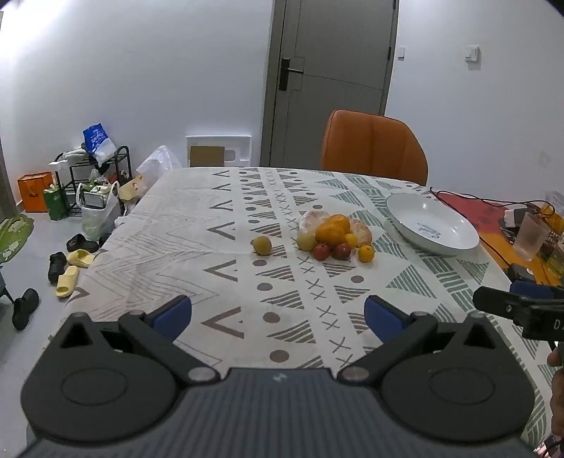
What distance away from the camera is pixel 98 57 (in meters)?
1.211

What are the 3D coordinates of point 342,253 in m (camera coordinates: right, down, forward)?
(0.088, 0.026, 0.359)

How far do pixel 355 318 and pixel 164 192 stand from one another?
430mm

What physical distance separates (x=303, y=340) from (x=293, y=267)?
117 millimetres

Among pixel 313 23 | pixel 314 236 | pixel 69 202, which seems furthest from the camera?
pixel 69 202

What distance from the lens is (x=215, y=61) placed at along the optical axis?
142.0 cm

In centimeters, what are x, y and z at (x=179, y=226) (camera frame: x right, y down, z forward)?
(-15.7, -1.4, 39.4)

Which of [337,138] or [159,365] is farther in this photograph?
[337,138]

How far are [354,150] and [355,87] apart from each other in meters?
1.070

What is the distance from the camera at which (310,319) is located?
273 mm

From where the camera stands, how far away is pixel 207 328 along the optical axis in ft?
0.813

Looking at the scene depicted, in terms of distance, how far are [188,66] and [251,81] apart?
455mm

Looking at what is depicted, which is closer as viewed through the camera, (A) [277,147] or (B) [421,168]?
(B) [421,168]

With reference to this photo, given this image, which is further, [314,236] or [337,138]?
[337,138]

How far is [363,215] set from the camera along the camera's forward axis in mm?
474

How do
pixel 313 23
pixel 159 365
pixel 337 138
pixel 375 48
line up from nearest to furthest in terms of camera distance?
pixel 159 365 < pixel 337 138 < pixel 313 23 < pixel 375 48

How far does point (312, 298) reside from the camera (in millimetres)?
302

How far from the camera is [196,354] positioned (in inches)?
8.63

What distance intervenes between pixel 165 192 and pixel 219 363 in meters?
0.392

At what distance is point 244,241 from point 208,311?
0.140 m

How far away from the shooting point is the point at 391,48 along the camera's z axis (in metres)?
1.419

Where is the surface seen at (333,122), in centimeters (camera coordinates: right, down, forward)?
(18.6, -38.9, 83.2)

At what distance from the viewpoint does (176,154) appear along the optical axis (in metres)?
1.726
